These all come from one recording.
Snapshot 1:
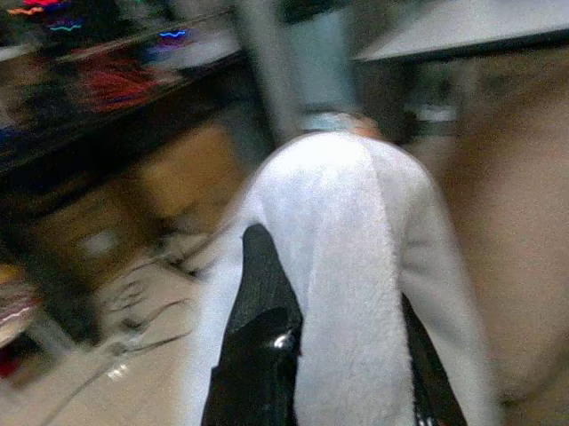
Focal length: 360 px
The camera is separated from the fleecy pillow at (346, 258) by 6 centimetres.
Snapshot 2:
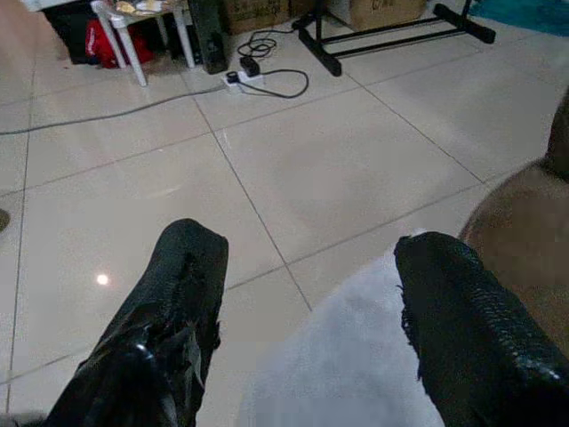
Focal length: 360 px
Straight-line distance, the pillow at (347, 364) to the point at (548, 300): 18 centimetres.
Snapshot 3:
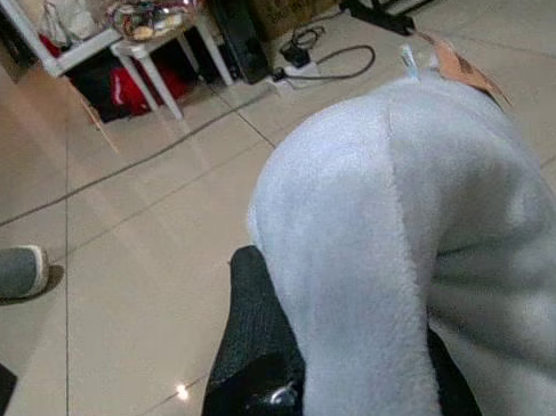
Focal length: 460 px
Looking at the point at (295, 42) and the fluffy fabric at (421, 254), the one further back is the point at (295, 42).
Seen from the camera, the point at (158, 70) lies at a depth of 151 centimetres.
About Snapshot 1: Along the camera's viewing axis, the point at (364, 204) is 6 centimetres out.
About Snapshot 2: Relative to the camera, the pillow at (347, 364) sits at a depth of 34 centimetres.
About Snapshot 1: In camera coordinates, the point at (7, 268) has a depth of 105 centimetres.
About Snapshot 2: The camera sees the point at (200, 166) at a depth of 101 centimetres.
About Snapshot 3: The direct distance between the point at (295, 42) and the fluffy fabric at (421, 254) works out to 156 centimetres.
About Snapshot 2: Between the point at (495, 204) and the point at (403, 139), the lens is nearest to the point at (495, 204).
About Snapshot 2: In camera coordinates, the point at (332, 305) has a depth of 40 centimetres.
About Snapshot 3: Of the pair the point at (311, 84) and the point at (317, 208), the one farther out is the point at (311, 84).
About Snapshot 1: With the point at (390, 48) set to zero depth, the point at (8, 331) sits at 23 centimetres.
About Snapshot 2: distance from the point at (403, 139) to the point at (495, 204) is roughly 65 centimetres
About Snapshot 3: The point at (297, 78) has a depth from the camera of 127 centimetres.
